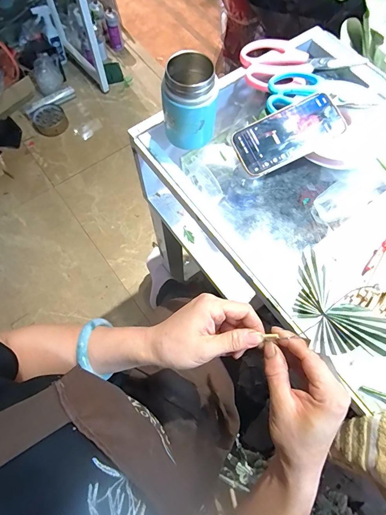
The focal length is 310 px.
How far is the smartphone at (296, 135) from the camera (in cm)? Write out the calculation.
Opposite edges: (239, 160), (339, 111)
True size across the line of sight ≈ 15.5 cm
Size in pixels = √((339 − 239)² + (160 − 111)²) = 111 px
Distance from the camera = focal length × true size ÷ size in pixels = 310 × 15.5 ÷ 111 = 43.3 cm
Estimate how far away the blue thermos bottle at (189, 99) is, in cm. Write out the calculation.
Opposite edges: (189, 49), (189, 150)
True size across the line of sight ≈ 13.3 cm
Size in pixels = 150 − 49 = 101 px
Distance from the camera = focal length × true size ÷ size in pixels = 310 × 13.3 ÷ 101 = 40.8 cm
